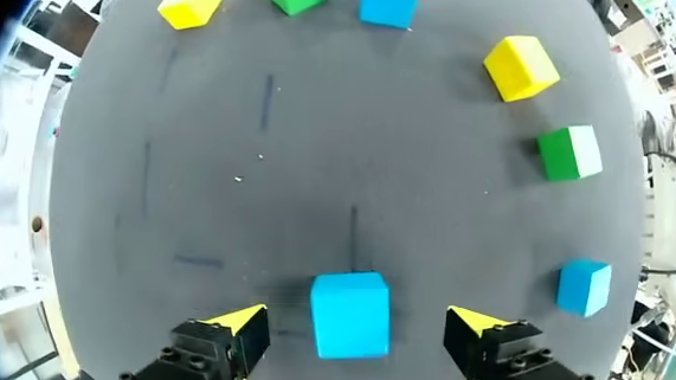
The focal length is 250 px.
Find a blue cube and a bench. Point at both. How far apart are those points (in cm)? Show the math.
Blue cube: pixel (349, 314), depth ≈ 9.1 cm
Bench: pixel (321, 142), depth ≈ 11.8 cm
Offset across the image ≈ 7.5 cm
Depth offset = 11.8 − 9.1 = 2.7 cm
Total distance = √(offset across the image² + depth offset²) = √(7.5² + 2.7²) = 8.0 cm
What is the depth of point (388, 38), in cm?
11.7
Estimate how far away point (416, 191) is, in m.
0.120
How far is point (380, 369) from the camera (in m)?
0.122
